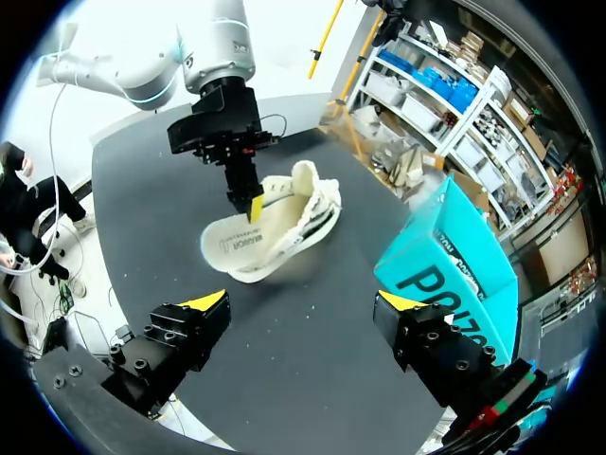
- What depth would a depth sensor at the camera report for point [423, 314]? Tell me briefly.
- 0.071 meters.
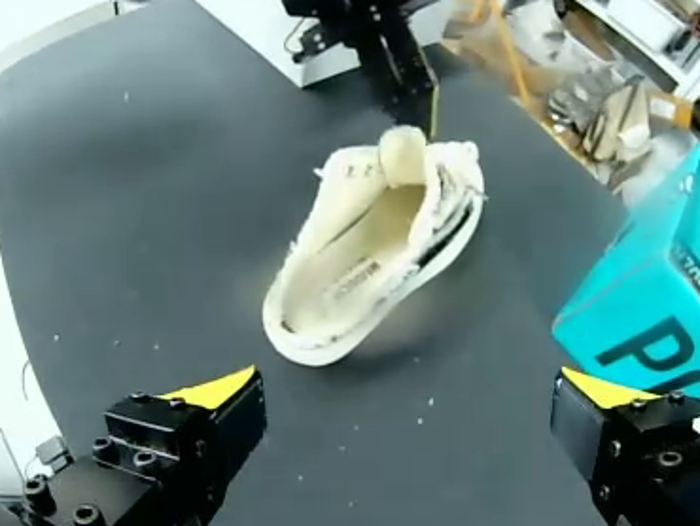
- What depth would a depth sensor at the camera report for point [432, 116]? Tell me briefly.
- 0.272 meters.
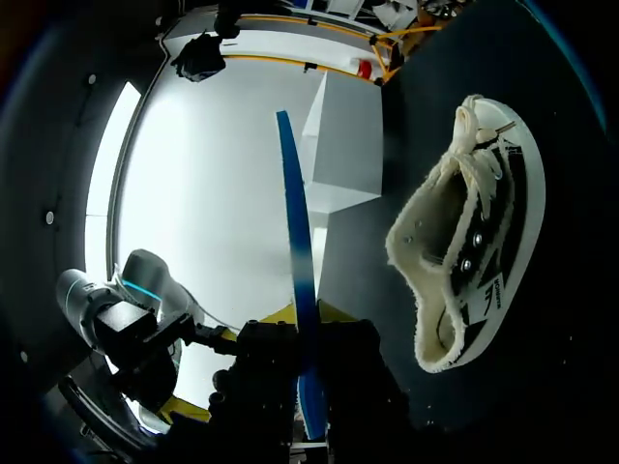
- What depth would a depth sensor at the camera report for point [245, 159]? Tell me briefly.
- 1.527 meters.
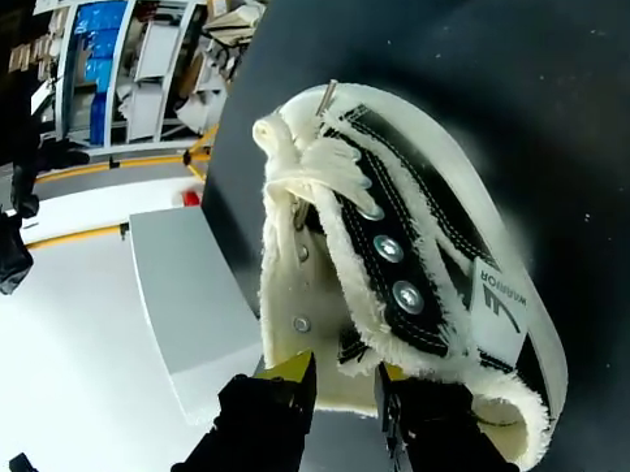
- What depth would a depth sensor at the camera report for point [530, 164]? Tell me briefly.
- 0.102 meters.
